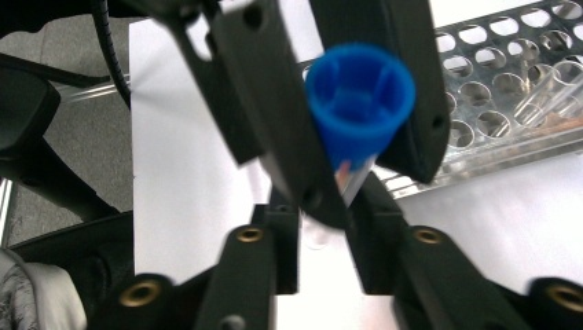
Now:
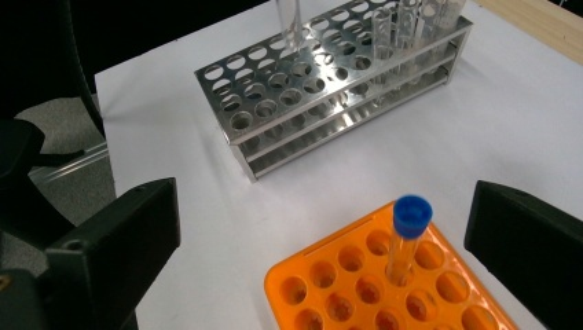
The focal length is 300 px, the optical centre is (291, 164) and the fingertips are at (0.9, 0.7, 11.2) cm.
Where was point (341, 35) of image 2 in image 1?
[472, 70]
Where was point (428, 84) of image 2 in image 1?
[557, 152]
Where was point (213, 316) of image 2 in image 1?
out of view
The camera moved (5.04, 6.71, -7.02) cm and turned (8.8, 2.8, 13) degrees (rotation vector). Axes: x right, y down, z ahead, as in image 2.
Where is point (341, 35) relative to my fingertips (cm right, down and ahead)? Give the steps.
Same point in image 1: (472, 70)
Lens distortion: small
Without the rotation = (472, 70) rotated by (-8.8, -2.8, -13) degrees = (427, 86)
Disparity in x = 427 - 341 = 86 px
Pixels from centre = 427 - 291 = 136 px
Depth = (focal length * move right - pixels from centre * move ahead) / disparity = (300 * 5.04 - 136 * (-7.02)) / 86 = (1512 - (-954.72)) / 86 = 2466.72 / 86 = 28.7 cm
Right of the camera ≈ 4.8 cm
Down from the camera ≈ -12.5 cm
Offset = (right, down, depth) - fingertips = (4.8, -12.5, 28.7) - (0.9, 0.7, 11.2) = (3.9, -13.2, 17.5) cm
Between the fingers? no
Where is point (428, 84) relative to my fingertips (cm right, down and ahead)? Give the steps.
Same point in image 1: (557, 152)
Lens distortion: small
Without the rotation = (557, 152) rotated by (-8.8, -2.8, -13) degrees = (526, 142)
Disparity in x = 526 - 428 = 98 px
Pixels from centre = 526 - 291 = 235 px
Depth = (focal length * move right - pixels from centre * move ahead) / disparity = (300 * 5.04 - 235 * (-7.02)) / 98 = (1512 - (-1649.7)) / 98 = 3161.7 / 98 = 32.3 cm
Right of the camera = (x - centre x) * depth / focal length = (428 - 291) * 32.3 / 300 = 14.8 cm
Down from the camera = (y - centre y) * depth / focal length = (84 - 164) * 32.3 / 300 = -8.6 cm
Offset = (right, down, depth) - fingertips = (14.8, -8.6, 32.3) - (0.9, 0.7, 11.2) = (13.9, -9.3, 21.1) cm
Between the fingers? no
